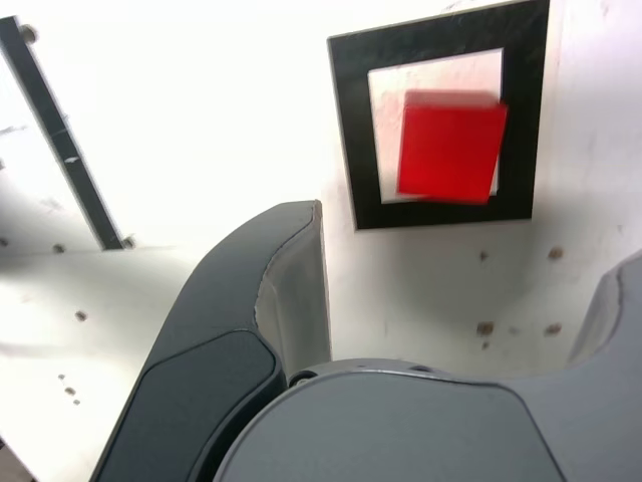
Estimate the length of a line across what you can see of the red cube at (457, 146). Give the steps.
True size ≈ 4.0 cm
Endpoints: (401, 141), (500, 150)
Apparent size = √((500 - 401)² + (150 - 141)²) = 99 px
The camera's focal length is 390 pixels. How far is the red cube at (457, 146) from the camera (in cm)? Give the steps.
Depth = focal length × true size / apparent size = 390 × 4.0 / 99 = 15.8 cm
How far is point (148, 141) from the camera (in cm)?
23.6
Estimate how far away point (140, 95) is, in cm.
22.3
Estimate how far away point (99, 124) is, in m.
0.237
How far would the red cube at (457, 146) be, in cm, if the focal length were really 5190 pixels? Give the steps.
Depth = focal length × true size / apparent size = 5190 × 4.0 / 99 = 209.7 cm
